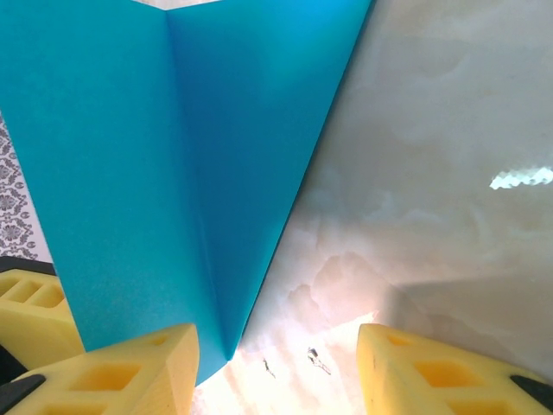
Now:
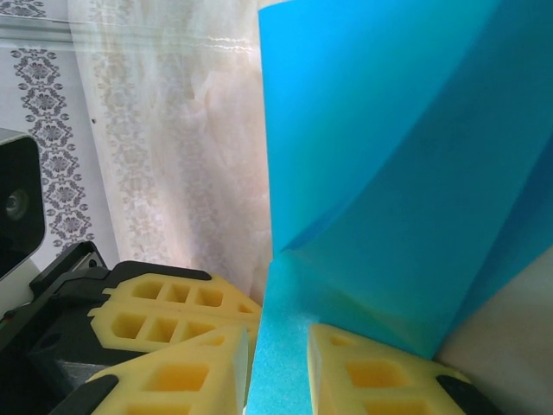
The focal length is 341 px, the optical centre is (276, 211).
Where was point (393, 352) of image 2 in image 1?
on the gripper
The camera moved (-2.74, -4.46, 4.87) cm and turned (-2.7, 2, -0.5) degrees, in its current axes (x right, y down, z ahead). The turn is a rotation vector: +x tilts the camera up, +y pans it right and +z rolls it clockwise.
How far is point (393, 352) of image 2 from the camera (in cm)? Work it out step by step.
Match in image 1: it moves with the camera, so can't triangulate
Depth ~ 7.2 cm
